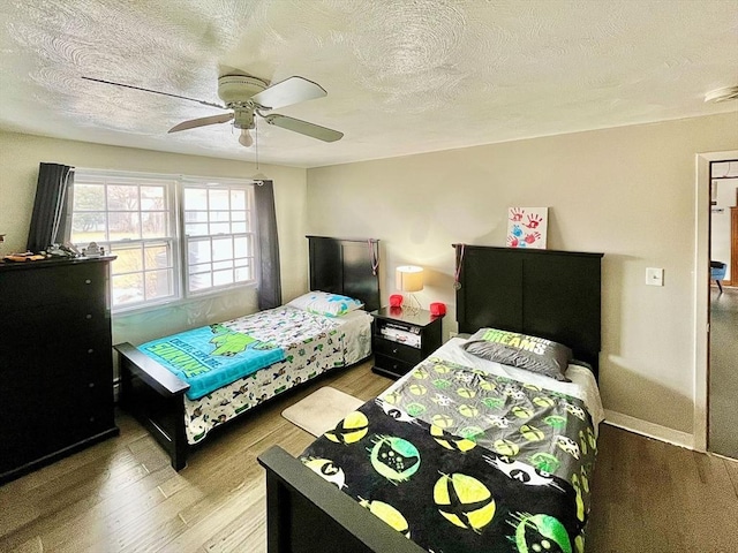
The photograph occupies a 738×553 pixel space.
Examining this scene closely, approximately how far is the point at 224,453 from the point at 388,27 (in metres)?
2.77

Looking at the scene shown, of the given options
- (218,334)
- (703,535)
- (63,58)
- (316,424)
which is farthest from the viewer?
(218,334)

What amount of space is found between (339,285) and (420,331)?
1.47 meters

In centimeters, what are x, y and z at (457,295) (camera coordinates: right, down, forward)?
(87, 19, 346)

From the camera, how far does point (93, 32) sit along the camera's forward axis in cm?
122

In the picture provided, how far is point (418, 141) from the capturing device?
10.1 feet

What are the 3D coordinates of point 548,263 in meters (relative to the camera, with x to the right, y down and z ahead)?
(1.49, -0.11, 2.92)

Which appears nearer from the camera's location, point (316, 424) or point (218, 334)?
point (316, 424)

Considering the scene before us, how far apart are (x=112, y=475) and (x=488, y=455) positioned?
2408 mm

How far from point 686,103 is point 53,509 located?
4.38m

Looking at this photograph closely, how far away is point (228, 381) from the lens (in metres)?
2.65

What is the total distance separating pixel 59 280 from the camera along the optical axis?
8.00ft

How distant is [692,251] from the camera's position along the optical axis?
7.93ft

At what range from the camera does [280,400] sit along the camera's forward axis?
325 cm

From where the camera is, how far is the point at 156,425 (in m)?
2.63

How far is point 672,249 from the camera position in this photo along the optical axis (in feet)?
8.13

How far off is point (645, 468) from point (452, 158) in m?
2.86

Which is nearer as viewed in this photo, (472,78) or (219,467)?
(472,78)

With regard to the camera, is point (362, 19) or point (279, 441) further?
point (279, 441)

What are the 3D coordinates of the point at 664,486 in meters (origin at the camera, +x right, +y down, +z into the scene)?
(1.84, 1.31, 2.19)

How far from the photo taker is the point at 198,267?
389 centimetres

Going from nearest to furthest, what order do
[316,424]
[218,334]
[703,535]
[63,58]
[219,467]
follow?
[63,58] < [703,535] < [219,467] < [316,424] < [218,334]

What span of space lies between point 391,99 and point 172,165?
2.64 m
